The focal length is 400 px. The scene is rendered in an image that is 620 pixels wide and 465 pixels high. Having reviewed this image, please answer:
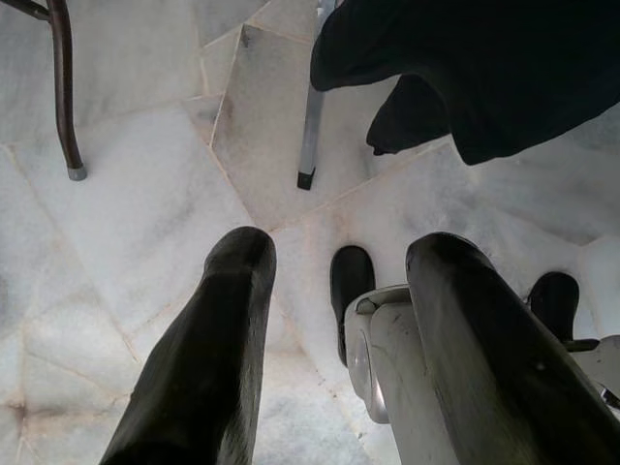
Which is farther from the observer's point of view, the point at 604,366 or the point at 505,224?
the point at 505,224

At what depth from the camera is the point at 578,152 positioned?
0.621 metres

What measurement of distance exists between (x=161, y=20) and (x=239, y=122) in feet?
0.698

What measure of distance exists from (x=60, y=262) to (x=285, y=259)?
14.69 inches

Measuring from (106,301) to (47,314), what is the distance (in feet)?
0.333

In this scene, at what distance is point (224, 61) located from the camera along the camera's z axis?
635mm

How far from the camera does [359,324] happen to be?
335mm

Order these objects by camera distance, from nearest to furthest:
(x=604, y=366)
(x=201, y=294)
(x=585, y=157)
(x=201, y=294)
(x=604, y=366)
(x=585, y=157)

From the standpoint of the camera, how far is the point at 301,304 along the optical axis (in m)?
0.634

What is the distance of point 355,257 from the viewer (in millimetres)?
620

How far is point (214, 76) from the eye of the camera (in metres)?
0.635

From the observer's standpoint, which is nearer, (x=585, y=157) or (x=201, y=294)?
(x=201, y=294)

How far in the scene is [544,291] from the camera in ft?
2.042

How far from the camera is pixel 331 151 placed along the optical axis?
630 millimetres

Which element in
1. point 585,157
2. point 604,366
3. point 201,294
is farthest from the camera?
point 585,157

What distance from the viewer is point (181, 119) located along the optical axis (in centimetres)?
63.7

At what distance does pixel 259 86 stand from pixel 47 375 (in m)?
0.589

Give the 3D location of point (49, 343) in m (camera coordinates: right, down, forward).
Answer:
(-0.439, 0.185, 0.646)

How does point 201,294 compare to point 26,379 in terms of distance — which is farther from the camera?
point 26,379

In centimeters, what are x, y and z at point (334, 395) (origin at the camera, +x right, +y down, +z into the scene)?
(3.2, 26.4, 63.2)

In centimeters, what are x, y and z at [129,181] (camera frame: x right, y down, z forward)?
(-30.4, -8.2, 64.0)

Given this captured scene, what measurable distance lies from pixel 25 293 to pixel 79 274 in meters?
0.098

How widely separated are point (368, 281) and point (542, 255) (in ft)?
0.920
